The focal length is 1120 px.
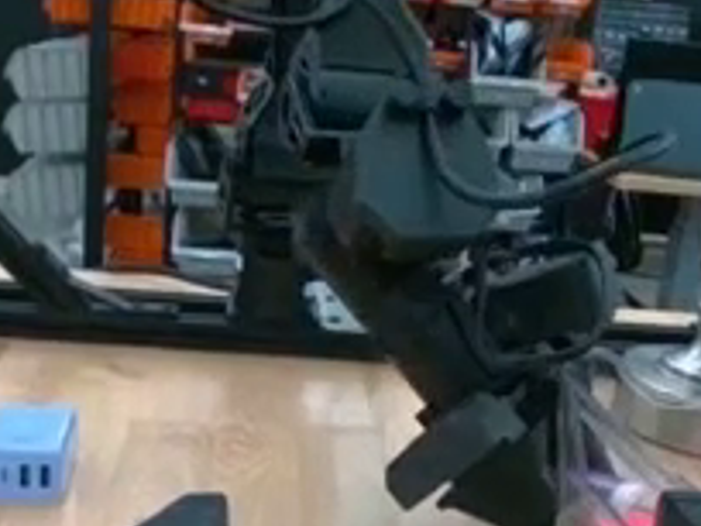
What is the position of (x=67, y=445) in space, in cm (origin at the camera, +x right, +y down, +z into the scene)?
(-13.5, 8.7, 52.0)

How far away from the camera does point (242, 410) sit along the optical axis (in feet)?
2.135

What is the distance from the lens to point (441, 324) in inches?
19.90

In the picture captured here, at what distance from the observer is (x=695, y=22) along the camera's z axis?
14.408 feet

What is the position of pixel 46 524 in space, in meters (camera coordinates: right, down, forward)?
(-0.138, 0.119, 0.493)

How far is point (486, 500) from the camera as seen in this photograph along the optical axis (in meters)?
0.501

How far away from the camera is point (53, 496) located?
514 millimetres

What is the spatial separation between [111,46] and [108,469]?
7.548 ft

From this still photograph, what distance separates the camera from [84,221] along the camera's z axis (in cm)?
282.5

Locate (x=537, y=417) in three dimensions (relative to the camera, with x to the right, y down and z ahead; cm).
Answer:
(8.4, 7.0, 49.7)

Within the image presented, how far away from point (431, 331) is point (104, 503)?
0.577ft

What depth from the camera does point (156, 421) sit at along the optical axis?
2.038 ft

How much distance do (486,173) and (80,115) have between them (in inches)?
96.26

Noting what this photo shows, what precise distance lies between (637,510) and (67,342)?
432 mm

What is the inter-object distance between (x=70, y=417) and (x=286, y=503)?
115mm

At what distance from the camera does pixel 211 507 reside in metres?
0.100

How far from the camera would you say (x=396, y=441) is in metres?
0.627

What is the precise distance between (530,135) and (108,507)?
1922mm
